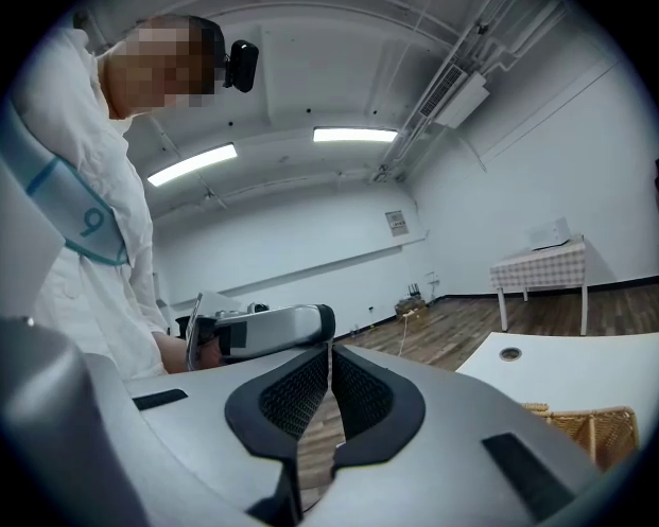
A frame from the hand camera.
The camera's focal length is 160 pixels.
the point at (440, 145) depth value (metres)	2.18
distance camera to the point at (218, 195) (metres)	2.27
lens-to-point at (373, 262) distance (metres)	3.02
